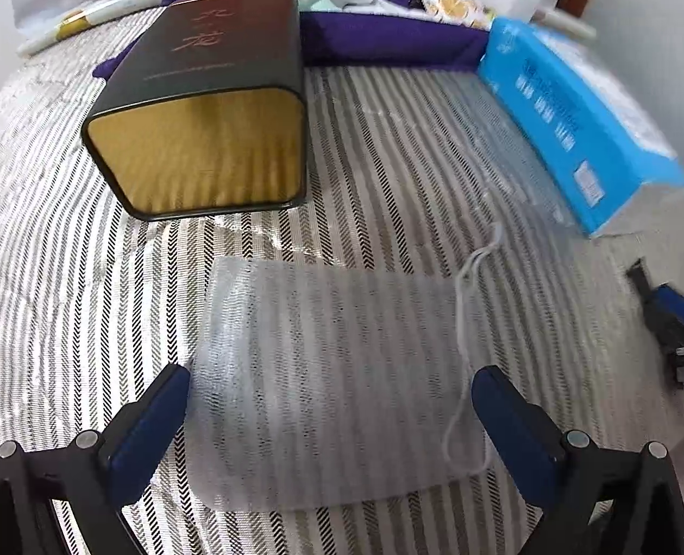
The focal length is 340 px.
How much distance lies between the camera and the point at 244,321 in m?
0.119

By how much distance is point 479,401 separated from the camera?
102 mm

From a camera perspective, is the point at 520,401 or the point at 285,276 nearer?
the point at 520,401

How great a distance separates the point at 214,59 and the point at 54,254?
0.122 meters

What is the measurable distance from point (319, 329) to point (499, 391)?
0.066 m

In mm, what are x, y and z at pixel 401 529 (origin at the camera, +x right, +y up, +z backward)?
(22, -89, -92)

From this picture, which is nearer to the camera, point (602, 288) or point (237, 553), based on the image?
point (237, 553)

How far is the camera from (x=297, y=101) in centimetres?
9.2

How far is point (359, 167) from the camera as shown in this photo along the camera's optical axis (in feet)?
0.505

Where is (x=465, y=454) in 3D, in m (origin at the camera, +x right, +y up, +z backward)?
(0.046, -0.066, -0.105)

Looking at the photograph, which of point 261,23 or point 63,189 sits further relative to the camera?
point 63,189

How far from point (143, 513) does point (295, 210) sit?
0.458 ft

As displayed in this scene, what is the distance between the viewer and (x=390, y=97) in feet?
0.598

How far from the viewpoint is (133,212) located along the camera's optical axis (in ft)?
0.407

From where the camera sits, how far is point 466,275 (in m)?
0.135

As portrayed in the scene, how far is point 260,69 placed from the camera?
8.6 cm

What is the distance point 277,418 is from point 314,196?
9.3 centimetres
